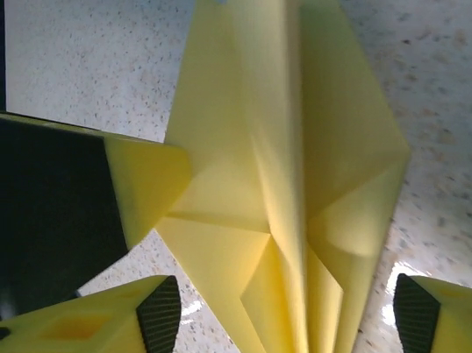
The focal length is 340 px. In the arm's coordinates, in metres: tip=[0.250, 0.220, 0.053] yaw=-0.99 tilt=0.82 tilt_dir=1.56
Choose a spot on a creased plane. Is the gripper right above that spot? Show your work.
Creased plane: pixel (281, 178)
Spot straight below the gripper: (364, 255)
Error right in the picture ≈ -0.025 m
Error up in the picture ≈ 0.029 m
Picture right, in the arm's axes = (cos(yaw), sin(yaw)) = (cos(-0.99), sin(-0.99)) = (0.549, -0.836)
Picture up, in the arm's axes = (-sin(yaw), cos(yaw)) = (0.836, 0.549)
Move = error right × picture right + error up × picture up = -0.025 × (0.549, -0.836) + 0.029 × (0.836, 0.549) = (0.011, 0.037) m
New position = tip + move = (0.250, 0.220) + (0.011, 0.037) = (0.261, 0.257) m
Length of the move = √(0.011² + 0.037²) = 0.039 m
Lined up (within 0.02 m)? 0.039 ≥ 0.02, so no
